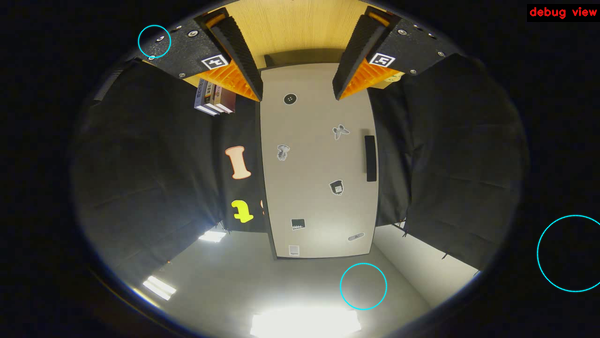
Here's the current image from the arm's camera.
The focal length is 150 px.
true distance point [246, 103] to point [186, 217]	141.0 cm
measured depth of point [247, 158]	147.7 cm
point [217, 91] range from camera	57.9 cm
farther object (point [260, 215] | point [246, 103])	point [260, 215]
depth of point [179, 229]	102.0 cm
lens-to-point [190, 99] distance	100.6 cm
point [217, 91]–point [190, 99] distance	74.3 cm
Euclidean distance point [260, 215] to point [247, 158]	85.0 cm
